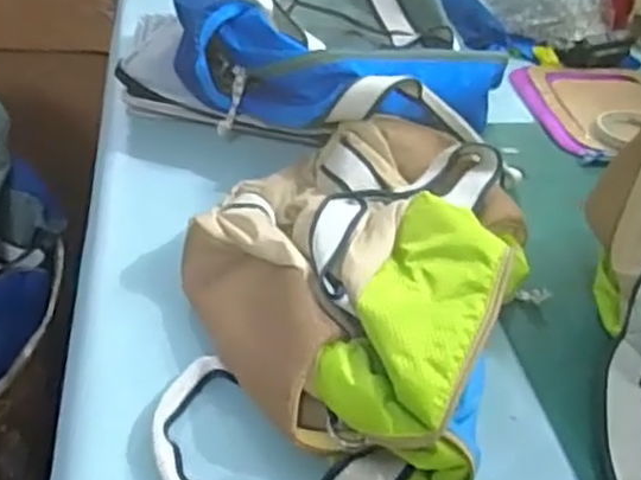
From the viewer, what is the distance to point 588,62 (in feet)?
3.241

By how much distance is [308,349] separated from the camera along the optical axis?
1.656 feet

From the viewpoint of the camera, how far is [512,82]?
0.959 m

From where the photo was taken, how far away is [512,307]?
2.099ft

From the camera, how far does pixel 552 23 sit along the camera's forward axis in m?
1.035

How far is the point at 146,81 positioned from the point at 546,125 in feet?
1.540

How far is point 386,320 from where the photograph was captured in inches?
19.68

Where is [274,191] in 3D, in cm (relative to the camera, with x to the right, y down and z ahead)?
(-4.2, -4.6, 69.8)

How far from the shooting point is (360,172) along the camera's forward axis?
0.682m

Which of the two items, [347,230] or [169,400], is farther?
[347,230]

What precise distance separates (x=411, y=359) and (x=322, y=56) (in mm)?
350

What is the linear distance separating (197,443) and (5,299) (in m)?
0.414

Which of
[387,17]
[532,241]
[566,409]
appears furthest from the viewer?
[387,17]

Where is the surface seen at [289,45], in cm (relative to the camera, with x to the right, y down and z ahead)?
(-3.1, -19.2, 72.6)

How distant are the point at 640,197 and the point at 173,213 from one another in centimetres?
40.7

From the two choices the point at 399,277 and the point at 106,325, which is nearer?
the point at 399,277

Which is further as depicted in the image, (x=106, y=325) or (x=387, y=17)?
(x=387, y=17)

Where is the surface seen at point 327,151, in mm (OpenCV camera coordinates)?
(7, -89, 737)

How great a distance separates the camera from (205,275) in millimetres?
599

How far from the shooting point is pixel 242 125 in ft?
2.491

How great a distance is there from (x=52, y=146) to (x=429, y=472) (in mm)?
1182

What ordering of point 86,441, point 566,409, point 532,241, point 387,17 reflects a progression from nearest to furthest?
point 86,441 → point 566,409 → point 532,241 → point 387,17

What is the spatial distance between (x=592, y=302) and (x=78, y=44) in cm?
113.4
